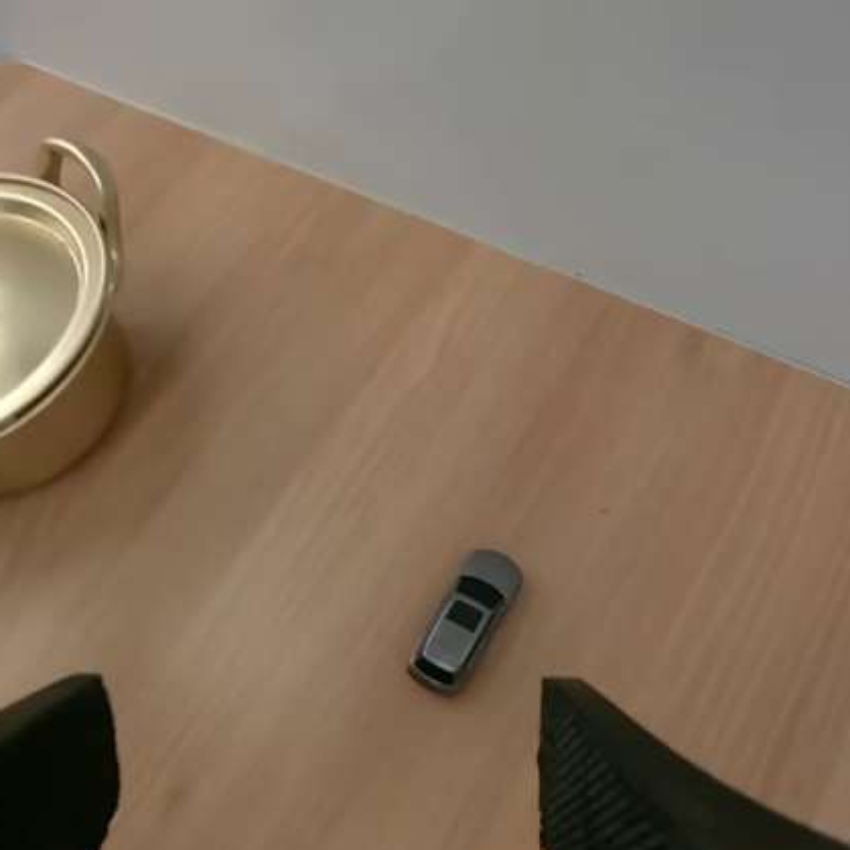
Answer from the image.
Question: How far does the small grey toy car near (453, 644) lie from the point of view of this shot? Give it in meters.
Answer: 0.324 m

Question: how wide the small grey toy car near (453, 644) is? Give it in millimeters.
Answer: 24 mm

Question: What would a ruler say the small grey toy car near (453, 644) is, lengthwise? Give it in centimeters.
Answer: 6.7 cm

